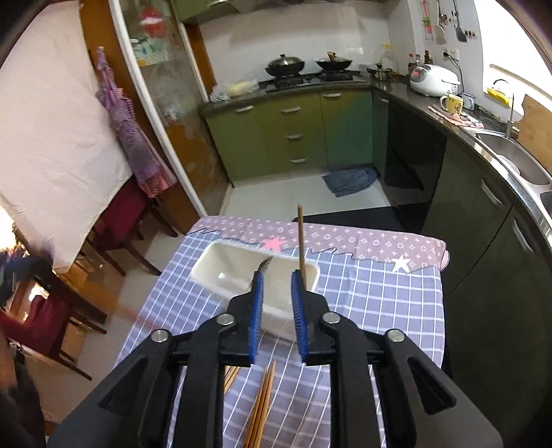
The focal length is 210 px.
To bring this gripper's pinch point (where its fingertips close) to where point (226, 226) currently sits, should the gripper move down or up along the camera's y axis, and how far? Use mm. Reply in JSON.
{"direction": "up", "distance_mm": 38}

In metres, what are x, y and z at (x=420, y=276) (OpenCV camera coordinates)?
(0.270, 0.091, 0.317)

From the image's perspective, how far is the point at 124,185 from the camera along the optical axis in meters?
1.11

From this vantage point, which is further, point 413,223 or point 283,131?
point 283,131

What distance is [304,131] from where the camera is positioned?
1496 mm

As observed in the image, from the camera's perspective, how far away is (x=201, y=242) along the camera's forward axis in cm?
50.7

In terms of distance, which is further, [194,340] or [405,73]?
[405,73]

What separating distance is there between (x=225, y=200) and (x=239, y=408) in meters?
1.68

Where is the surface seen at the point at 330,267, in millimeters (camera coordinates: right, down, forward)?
(104, 75, 379)

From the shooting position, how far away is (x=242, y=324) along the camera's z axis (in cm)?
7.8

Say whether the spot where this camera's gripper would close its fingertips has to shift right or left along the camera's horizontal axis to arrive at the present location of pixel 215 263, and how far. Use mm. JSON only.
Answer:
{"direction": "left", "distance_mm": 78}

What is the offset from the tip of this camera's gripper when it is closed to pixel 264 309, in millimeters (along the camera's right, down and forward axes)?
(-10, 42, 63)

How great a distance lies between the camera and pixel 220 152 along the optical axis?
166.2cm

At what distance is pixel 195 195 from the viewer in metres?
1.27

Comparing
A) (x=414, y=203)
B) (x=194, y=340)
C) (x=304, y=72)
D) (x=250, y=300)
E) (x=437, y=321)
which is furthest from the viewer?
(x=304, y=72)

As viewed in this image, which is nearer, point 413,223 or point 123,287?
point 413,223

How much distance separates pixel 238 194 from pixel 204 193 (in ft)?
1.60

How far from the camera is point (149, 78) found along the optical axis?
2.639 ft

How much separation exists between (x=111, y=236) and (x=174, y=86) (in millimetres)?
1083

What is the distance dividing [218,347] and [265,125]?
1624mm

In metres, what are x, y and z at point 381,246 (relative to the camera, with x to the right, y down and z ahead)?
(0.213, 0.038, 0.384)

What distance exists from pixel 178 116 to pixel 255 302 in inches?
55.58

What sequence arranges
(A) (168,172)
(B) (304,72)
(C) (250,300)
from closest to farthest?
(C) (250,300) < (A) (168,172) < (B) (304,72)

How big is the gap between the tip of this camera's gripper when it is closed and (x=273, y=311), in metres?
0.07

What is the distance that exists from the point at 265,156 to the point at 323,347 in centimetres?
174.0

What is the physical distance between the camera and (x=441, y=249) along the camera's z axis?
36.3cm

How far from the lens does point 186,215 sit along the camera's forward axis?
57.78 inches
